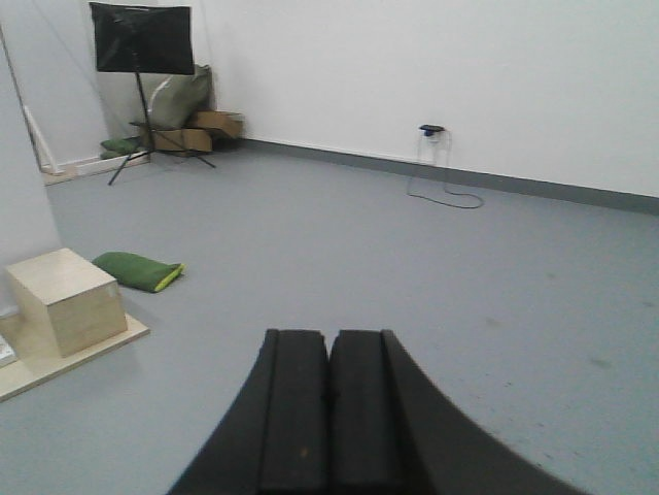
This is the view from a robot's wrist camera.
Measured from the camera, the closer of the spot at column 212, row 216 and the spot at column 552, row 87 is the spot at column 552, row 87.
Measured from the camera, the closer of the spot at column 306, row 63 and the spot at column 563, row 413 is the spot at column 563, row 413.
Measured from the camera, the closer of the spot at column 281, row 320 and the spot at column 567, row 177 is the spot at column 281, row 320.
